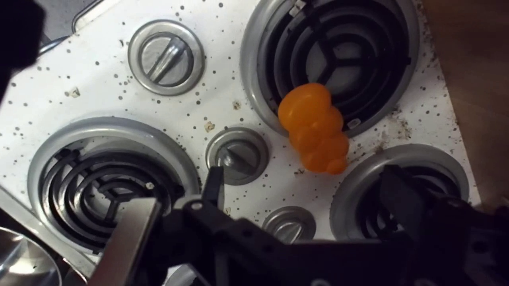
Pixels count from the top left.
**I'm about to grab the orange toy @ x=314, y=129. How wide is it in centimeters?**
4.4

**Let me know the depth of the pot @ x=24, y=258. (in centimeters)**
31.2

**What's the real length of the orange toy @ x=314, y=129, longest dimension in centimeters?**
7.5

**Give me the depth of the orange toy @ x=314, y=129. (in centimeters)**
21.2

